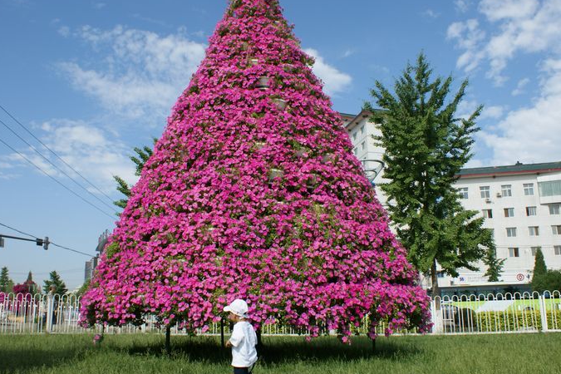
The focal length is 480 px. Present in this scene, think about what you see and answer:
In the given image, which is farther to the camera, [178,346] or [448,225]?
[448,225]

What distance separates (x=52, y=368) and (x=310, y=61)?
25.1 ft

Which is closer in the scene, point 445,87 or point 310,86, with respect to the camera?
point 310,86

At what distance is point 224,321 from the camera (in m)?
7.60

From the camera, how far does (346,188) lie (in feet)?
29.7

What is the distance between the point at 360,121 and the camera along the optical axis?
59216 millimetres

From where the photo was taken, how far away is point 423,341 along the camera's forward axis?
1386 cm

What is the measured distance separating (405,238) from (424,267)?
1576mm

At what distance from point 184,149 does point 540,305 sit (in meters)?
16.2

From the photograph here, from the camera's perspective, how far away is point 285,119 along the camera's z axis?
8.92 meters

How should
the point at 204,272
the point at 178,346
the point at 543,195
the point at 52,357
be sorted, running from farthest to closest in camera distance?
the point at 543,195 → the point at 178,346 → the point at 52,357 → the point at 204,272

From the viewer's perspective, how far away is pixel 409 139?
2058 cm

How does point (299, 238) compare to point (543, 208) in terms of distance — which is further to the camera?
point (543, 208)

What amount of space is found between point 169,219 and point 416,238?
15044mm

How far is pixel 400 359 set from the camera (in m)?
9.10

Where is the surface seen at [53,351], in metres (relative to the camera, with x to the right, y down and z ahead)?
(-4.81, 3.50, 10.03)

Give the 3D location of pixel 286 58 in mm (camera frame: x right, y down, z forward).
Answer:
(117, -2635, 9812)

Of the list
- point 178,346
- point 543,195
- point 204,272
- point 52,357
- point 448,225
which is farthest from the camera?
point 543,195

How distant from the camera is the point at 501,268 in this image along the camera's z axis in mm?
55120

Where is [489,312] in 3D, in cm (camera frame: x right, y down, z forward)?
(853, 510, 1974)

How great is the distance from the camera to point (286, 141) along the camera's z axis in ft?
29.1

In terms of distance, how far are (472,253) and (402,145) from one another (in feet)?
18.1

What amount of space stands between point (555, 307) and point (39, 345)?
19106 millimetres
